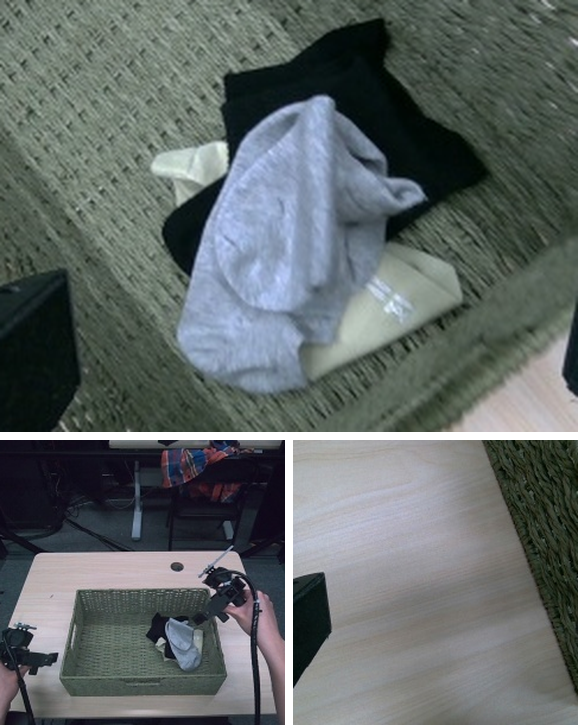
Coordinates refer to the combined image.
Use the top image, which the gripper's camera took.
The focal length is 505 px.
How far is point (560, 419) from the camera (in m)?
0.251
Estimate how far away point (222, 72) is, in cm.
28.9
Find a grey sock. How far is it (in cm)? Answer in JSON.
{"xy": [285, 238], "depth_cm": 23.2}
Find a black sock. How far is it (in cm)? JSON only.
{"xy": [366, 88], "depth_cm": 24.1}
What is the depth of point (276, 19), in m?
0.285
